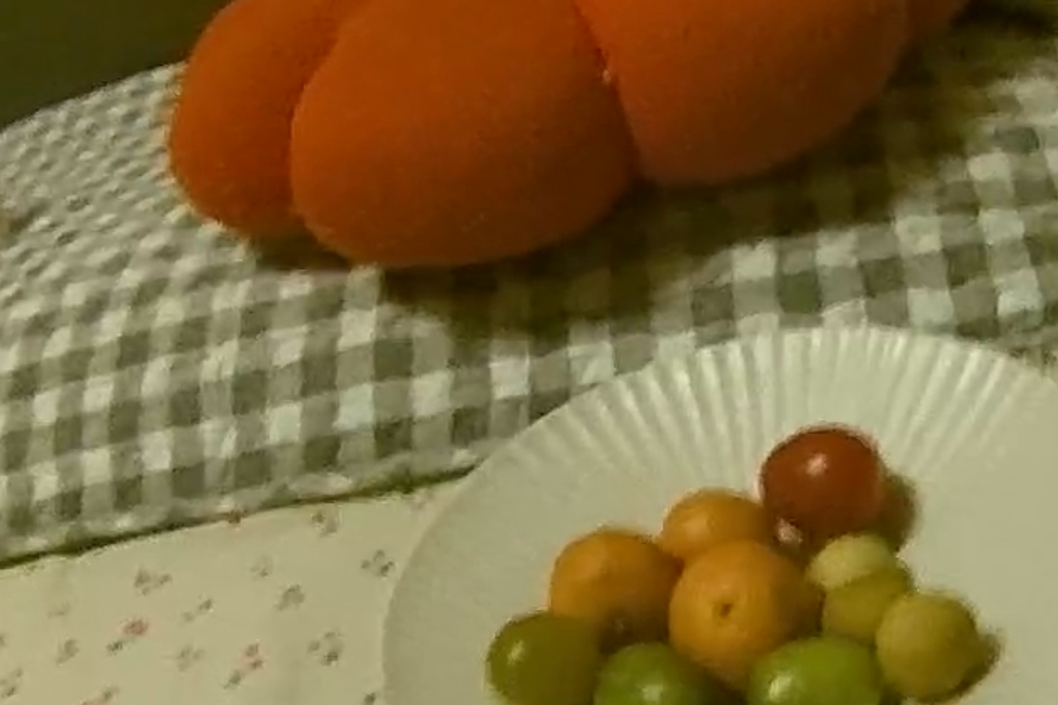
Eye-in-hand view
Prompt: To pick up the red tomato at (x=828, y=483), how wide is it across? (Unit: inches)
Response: Approx. 1.4 in.

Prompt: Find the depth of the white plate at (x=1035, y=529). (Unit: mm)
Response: Approx. 338 mm.

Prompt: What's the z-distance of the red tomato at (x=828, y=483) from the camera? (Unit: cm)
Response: Approx. 35.8 cm.

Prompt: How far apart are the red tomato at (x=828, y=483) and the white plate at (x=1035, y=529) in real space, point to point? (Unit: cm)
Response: Approx. 6.0 cm.

